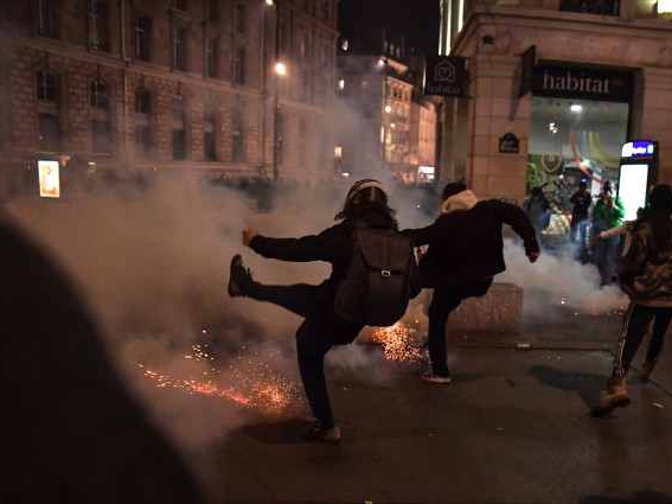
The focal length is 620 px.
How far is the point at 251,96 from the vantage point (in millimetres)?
39548

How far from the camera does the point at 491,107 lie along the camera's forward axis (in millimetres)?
12040

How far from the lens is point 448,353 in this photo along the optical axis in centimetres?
524

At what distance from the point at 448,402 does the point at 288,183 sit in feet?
64.0

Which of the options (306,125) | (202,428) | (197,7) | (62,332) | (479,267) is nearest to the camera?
(202,428)

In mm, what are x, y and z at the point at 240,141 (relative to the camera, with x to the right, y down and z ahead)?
(-6133, -7040, 39858)

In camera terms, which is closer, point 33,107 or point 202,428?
point 202,428

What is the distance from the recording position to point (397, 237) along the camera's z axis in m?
3.14

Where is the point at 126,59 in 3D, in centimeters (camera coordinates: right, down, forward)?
(-1026, -939, 3050)

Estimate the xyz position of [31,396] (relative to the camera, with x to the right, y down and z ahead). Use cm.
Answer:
(-187, 89, 383)

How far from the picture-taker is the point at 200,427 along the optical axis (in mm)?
3539

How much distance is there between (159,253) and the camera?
8118 millimetres

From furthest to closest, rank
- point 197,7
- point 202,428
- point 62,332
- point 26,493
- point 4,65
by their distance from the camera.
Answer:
1. point 197,7
2. point 4,65
3. point 62,332
4. point 202,428
5. point 26,493

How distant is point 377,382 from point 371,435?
90 cm

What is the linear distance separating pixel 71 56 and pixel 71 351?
26481mm

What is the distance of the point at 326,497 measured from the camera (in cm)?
289

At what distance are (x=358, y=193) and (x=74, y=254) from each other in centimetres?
565

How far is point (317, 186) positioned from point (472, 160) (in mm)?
8040

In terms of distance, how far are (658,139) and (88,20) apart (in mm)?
25240

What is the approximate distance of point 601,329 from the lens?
20.4 feet

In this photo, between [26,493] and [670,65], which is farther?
[670,65]

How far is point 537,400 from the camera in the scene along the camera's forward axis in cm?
425

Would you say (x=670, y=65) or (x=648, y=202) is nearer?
(x=648, y=202)
